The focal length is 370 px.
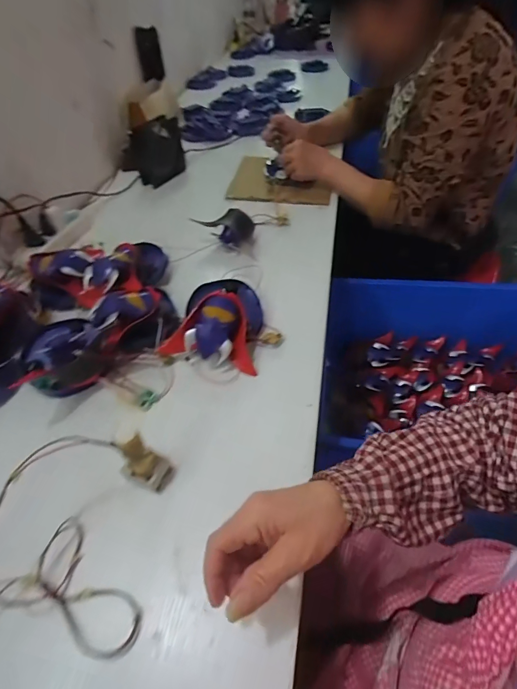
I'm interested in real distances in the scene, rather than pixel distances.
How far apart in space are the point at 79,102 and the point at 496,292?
948 millimetres

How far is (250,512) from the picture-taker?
0.282m

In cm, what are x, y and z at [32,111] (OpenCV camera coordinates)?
(-43.7, -45.1, 72.2)

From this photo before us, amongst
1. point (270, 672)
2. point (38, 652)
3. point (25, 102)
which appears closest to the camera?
point (38, 652)

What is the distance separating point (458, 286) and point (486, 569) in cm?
55.1

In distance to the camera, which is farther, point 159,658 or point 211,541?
point 159,658

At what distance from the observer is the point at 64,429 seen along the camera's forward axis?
0.456 meters

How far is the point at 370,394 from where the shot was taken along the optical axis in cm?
81.9

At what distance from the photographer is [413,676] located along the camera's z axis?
33.9cm

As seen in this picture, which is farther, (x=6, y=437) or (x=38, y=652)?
(x=6, y=437)

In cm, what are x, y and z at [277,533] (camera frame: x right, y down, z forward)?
(1.4, 13.9, 27.3)

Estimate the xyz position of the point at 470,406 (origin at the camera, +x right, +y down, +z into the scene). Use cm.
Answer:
(20.7, 6.1, 36.3)

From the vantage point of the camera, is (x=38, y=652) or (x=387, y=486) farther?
(x=38, y=652)

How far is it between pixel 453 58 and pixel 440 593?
29.94 inches

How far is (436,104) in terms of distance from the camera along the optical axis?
627 mm

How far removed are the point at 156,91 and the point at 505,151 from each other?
89.1cm

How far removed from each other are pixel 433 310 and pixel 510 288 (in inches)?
5.92

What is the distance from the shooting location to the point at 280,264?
653 millimetres

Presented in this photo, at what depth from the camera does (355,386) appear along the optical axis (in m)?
0.828

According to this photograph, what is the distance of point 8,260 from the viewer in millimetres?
648

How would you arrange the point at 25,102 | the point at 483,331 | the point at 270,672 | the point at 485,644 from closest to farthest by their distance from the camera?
the point at 485,644 < the point at 270,672 < the point at 25,102 < the point at 483,331

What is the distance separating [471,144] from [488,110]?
52 millimetres

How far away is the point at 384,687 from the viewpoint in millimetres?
394
